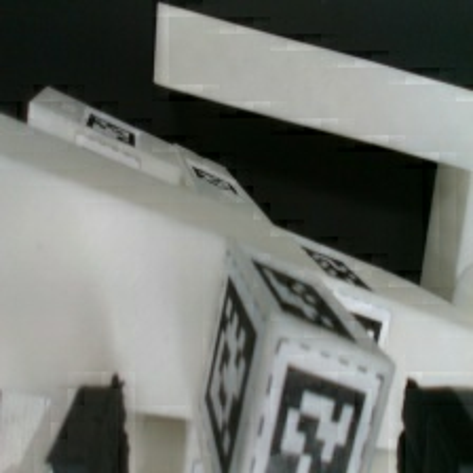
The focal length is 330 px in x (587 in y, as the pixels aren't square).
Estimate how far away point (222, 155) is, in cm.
18.8
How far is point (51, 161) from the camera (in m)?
0.09
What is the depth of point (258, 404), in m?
0.06
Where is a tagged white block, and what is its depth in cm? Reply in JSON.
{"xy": [294, 383], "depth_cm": 6.5}
